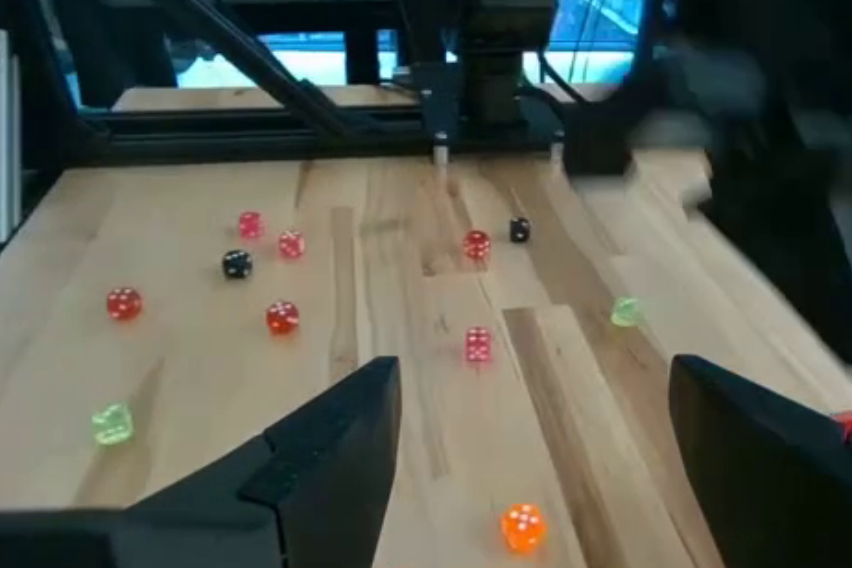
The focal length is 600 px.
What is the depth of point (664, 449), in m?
0.291
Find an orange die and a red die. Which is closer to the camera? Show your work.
Orange die: at (520, 528), depth ≈ 24.2 cm
Red die: at (476, 343), depth ≈ 33.4 cm
Depths: 24.2 < 33.4
Answer: orange die
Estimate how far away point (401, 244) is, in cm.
42.1
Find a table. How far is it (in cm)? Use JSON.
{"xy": [181, 386], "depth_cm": 30.5}
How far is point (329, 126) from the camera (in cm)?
51.2
